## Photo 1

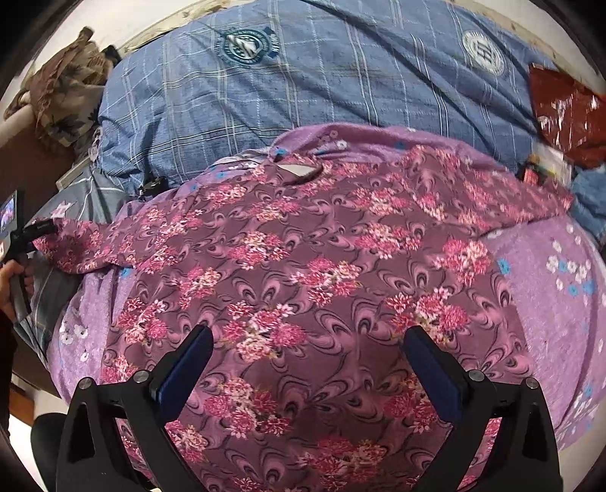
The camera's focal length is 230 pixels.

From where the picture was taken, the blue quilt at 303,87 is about 0.357 m away.
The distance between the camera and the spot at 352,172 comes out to 0.356 m.
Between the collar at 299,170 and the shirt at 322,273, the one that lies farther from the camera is the collar.
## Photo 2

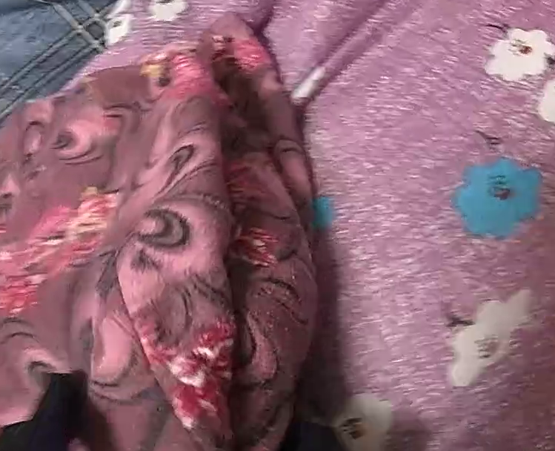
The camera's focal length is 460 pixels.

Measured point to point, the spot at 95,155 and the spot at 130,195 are 0.043 m apart.
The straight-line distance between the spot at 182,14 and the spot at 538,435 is 0.206 m.
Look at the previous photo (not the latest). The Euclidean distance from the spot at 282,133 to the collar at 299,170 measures 0.114 m.
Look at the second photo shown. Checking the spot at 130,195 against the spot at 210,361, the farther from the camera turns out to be the spot at 130,195.
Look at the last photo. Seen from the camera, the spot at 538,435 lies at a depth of 0.082 m.
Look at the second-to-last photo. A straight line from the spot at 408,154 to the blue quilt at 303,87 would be 0.235 m long.
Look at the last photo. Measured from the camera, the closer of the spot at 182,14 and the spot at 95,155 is the spot at 95,155.
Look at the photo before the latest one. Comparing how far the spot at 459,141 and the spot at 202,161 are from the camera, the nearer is the spot at 459,141.
